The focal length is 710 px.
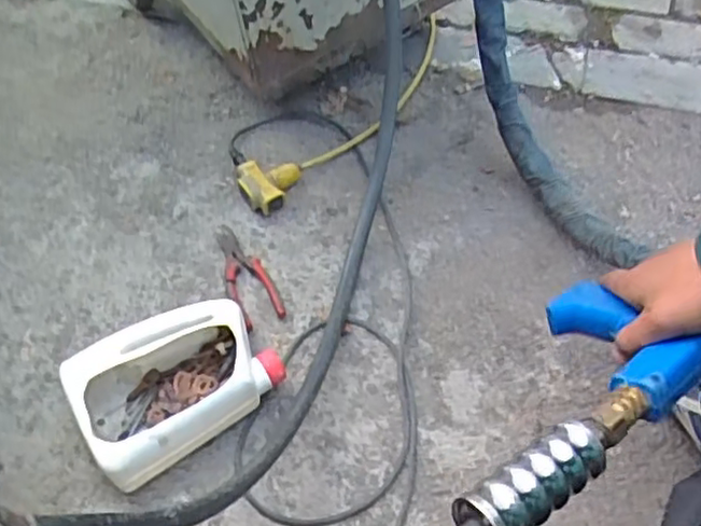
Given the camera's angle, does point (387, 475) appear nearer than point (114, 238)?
Yes

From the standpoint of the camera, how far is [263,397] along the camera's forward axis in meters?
0.88

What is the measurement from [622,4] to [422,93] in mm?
409

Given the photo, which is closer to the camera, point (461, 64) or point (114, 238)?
point (114, 238)

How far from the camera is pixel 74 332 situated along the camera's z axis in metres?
0.95

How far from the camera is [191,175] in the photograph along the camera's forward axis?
109.4 cm

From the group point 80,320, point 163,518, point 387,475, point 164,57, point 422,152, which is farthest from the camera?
point 164,57

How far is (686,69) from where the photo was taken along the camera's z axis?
1154mm

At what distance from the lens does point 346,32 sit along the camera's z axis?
1066mm

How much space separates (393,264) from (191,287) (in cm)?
28.4

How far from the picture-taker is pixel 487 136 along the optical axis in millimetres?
1109

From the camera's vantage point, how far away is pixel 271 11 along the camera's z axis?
944 millimetres

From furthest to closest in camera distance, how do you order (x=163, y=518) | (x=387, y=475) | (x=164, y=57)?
(x=164, y=57), (x=387, y=475), (x=163, y=518)

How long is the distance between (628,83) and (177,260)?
76.6 cm

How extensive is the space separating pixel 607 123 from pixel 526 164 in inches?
7.70

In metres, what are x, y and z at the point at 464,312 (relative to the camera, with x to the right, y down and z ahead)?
(0.151, 0.065, 0.938)

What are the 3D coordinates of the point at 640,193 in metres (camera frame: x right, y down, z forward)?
(0.422, -0.101, 1.033)

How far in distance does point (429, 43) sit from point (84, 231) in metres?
0.65

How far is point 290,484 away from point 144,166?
1.837 feet

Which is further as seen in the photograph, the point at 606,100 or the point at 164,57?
the point at 164,57

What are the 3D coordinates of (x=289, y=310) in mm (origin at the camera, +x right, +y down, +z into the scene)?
(-83, 65, 952)

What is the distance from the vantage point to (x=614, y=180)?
1.05 meters

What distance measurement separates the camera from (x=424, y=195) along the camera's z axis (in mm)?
1051
